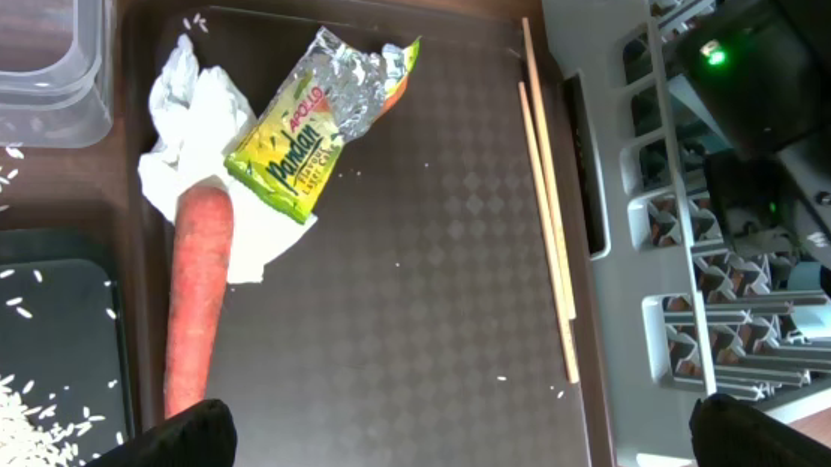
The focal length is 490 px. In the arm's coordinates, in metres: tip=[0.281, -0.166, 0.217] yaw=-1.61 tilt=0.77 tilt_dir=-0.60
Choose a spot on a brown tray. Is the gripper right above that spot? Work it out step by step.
Brown tray: at (399, 310)
Going straight down, the gripper lands at: (291, 363)
Offset right in the image ≈ 0.066 m
Offset up in the image ≈ 0.034 m
Image right, in the arm's axes = (cos(yaw), sin(yaw)) = (cos(-1.61), sin(-1.61)) = (-0.039, -0.999)
Image up, in the arm's axes = (-sin(yaw), cos(yaw)) = (0.999, -0.039)
Move = offset right × image right + offset up × image up = 0.066 × (-0.039, -0.999) + 0.034 × (0.999, -0.039) = (0.031, -0.067) m
New position = tip + move = (0.281, -0.166) + (0.031, -0.067) = (0.312, -0.233) m
Length of the move = √(0.031² + (-0.067)²) = 0.074 m
Lined up (within 0.02 m)? 0.074 ≥ 0.02, so no
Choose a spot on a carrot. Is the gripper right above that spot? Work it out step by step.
Carrot: at (207, 217)
Going straight down, the gripper lands at: (291, 363)
Offset right in the image ≈ -0.051 m
Offset up in the image ≈ 0.076 m
Image right, in the arm's axes = (cos(yaw), sin(yaw)) = (cos(-1.61), sin(-1.61)) = (-0.039, -0.999)
Image up, in the arm's axes = (-sin(yaw), cos(yaw)) = (0.999, -0.039)
Move = offset right × image right + offset up × image up = -0.051 × (-0.039, -0.999) + 0.076 × (0.999, -0.039) = (0.078, 0.048) m
New position = tip + move = (0.281, -0.166) + (0.078, 0.048) = (0.359, -0.118) m
Length of the move = √(0.078² + 0.048²) = 0.092 m
Lined up (within 0.02 m)? 0.092 ≥ 0.02, so no
